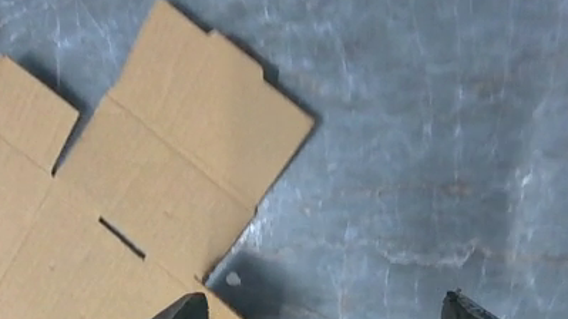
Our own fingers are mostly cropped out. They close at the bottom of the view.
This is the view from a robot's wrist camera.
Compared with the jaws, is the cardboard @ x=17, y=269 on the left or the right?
left
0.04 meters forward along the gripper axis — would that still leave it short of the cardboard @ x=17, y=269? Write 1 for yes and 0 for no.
1
